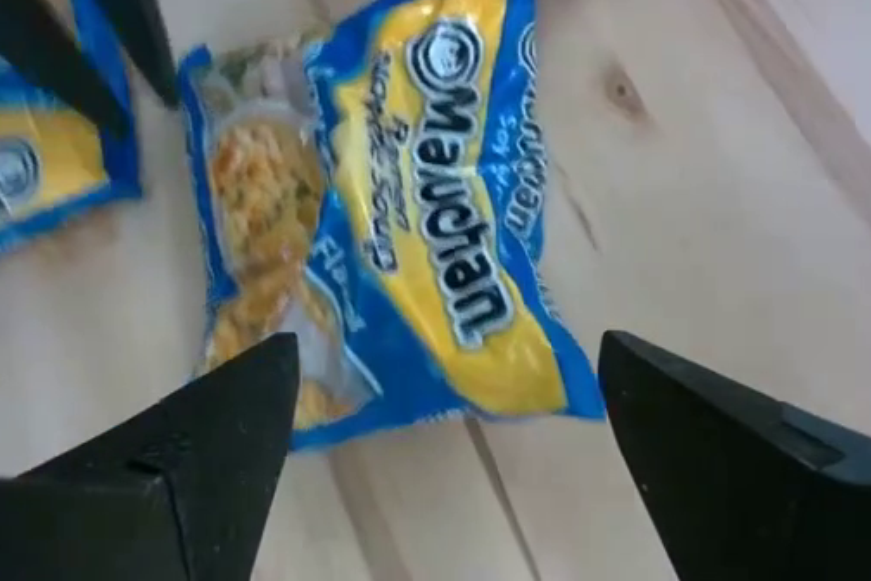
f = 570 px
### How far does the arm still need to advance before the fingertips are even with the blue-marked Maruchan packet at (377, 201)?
That'd be 1.4 in.

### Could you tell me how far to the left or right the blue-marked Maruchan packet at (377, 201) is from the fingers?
I'd say 0.7 in to the left.

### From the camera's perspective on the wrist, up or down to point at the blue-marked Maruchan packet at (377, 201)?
Move the hand up.

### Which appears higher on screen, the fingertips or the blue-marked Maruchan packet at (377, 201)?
The blue-marked Maruchan packet at (377, 201) is higher in the photo.

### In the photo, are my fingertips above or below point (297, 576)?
In the photo, the fingertips are above point (297, 576).

